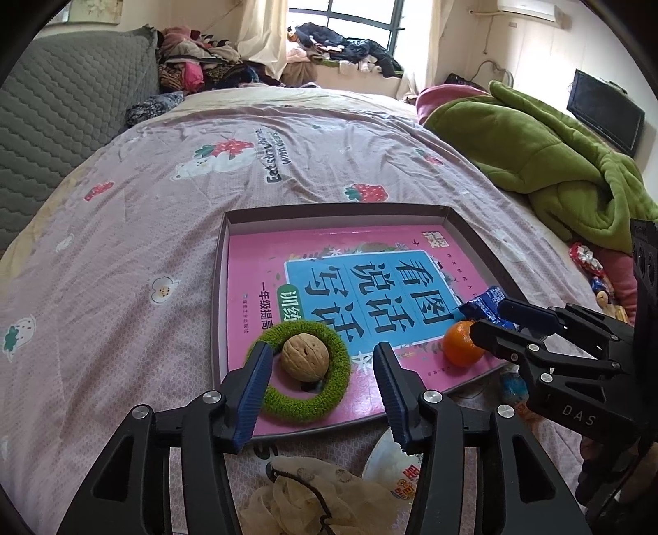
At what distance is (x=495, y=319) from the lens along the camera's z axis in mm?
195

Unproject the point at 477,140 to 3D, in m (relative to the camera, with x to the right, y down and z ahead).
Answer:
(0.438, -0.408, 0.552)

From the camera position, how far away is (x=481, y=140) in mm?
540

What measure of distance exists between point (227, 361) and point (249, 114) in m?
0.71

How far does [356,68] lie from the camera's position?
1.93 m

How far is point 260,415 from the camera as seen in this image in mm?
150

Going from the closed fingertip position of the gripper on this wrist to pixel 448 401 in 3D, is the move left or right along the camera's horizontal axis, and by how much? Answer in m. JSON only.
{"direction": "right", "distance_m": 0.042}

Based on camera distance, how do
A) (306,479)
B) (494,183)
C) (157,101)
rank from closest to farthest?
(306,479), (494,183), (157,101)

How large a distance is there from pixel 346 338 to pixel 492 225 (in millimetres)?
348

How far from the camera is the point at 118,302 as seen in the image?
0.18 m

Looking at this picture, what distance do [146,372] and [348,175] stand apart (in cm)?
39.2

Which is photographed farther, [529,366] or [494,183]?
[494,183]

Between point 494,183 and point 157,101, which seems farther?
point 157,101

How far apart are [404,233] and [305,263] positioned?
0.14 meters

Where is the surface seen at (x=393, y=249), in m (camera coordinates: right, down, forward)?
(0.079, -0.038, 0.285)

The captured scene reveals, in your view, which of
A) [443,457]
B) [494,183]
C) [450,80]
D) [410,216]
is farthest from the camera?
[450,80]

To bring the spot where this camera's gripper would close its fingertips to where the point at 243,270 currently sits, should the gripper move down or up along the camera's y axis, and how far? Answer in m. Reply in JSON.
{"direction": "up", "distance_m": 0.046}

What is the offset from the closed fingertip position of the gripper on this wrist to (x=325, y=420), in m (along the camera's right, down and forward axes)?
(0.001, 0.060, 0.026)

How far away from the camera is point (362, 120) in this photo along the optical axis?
64.0 cm

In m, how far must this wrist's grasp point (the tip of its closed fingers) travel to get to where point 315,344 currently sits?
0.04

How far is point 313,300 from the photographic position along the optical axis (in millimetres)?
226

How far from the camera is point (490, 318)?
19.6 centimetres

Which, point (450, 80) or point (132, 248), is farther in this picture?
point (450, 80)

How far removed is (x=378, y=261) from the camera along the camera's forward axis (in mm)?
267

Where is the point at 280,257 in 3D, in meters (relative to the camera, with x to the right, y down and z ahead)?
(-0.046, -0.025, 0.257)

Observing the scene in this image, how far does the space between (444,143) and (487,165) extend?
139mm

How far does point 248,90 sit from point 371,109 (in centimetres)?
68.9
